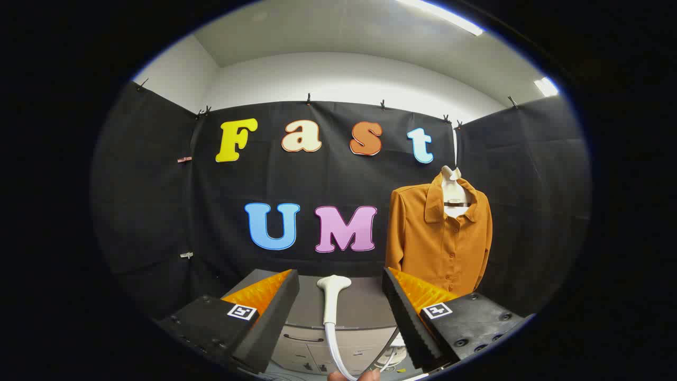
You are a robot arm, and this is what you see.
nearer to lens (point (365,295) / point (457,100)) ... Point (365,295).
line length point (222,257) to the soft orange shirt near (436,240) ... 1216 mm.
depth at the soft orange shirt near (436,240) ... 464 mm.
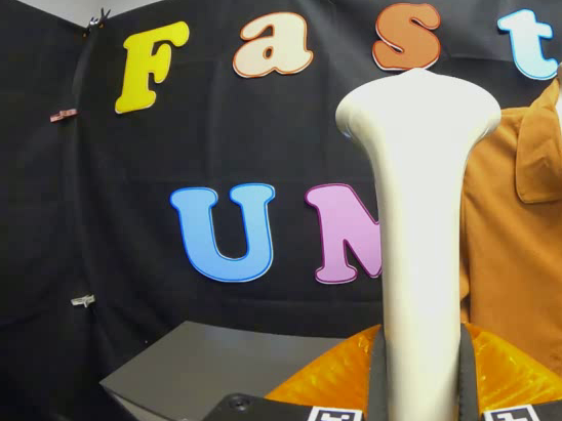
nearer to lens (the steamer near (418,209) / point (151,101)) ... The steamer near (418,209).
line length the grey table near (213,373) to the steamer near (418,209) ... 501 mm.
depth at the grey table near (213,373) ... 482 mm.
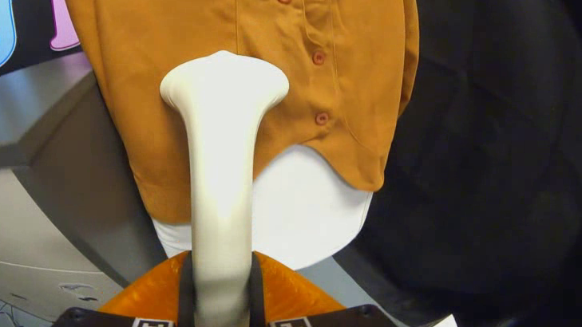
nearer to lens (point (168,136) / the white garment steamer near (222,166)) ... The white garment steamer near (222,166).
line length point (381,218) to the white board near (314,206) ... 636 mm.
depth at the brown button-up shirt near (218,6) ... 202 mm.
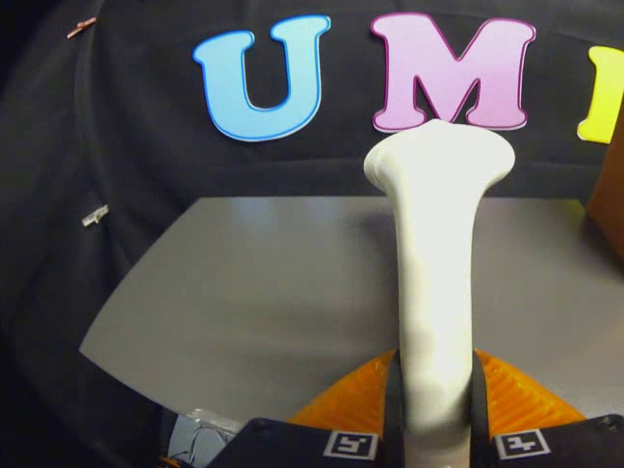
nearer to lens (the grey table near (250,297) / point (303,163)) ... The grey table near (250,297).
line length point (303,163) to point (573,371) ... 728 mm.
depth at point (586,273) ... 199 mm.
